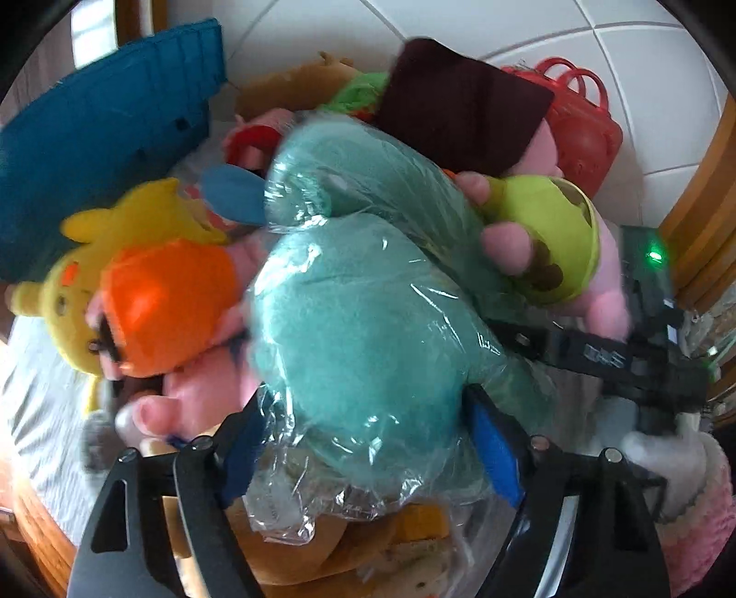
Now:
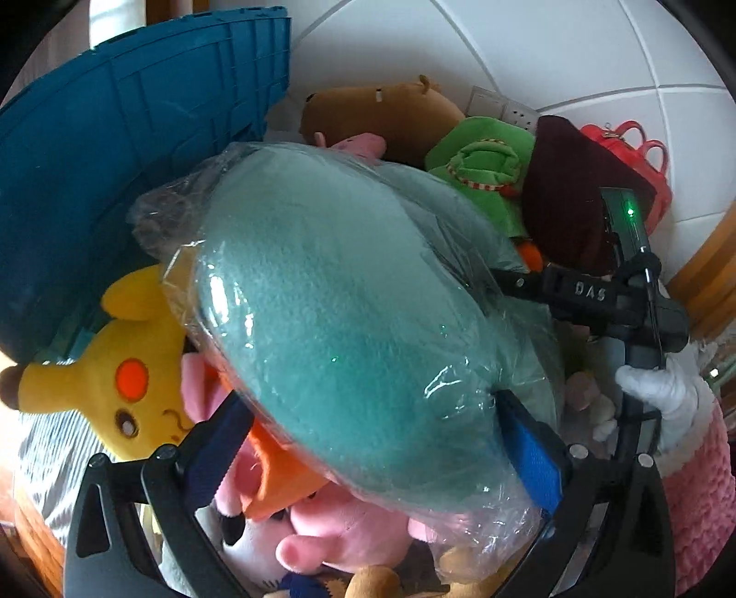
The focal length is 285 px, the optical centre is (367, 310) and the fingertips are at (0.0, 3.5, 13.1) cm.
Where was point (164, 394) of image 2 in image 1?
[88, 281]
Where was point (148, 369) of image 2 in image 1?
[79, 265]
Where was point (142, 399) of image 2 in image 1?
[72, 284]
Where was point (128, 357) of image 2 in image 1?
[71, 262]
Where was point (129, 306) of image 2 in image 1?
[80, 231]
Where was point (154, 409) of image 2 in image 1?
[77, 289]
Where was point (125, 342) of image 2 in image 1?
[73, 255]
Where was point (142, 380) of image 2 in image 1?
[73, 272]
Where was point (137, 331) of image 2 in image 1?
[83, 247]
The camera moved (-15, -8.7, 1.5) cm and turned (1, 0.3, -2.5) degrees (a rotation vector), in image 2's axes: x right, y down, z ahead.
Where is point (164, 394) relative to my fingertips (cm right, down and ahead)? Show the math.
Same point in image 1: (88, 281)
Lens distortion: too large to triangulate
Depth ≈ 13.0 cm
Right of the camera ≈ -11.9 cm
Down from the camera ≈ 4.9 cm
From the fingertips = (right, down, depth) - fingertips = (-11.9, 4.9, 13.0) - (0.0, 3.5, 13.1) = (-11.9, 1.4, -0.1) cm
Is that point where the fingertips would close? no
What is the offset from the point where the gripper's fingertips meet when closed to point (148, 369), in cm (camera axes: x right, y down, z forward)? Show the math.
Same point in image 1: (79, 265)
Lens distortion: too large to triangulate
Depth ≈ 12.9 cm
Right of the camera ≈ -13.0 cm
Down from the camera ≈ 3.5 cm
From the fingertips = (right, down, depth) - fingertips = (-13.0, 3.5, 12.9) - (0.0, 3.5, 13.1) = (-13.0, 0.0, -0.2) cm
Is that point where the fingertips would close? no
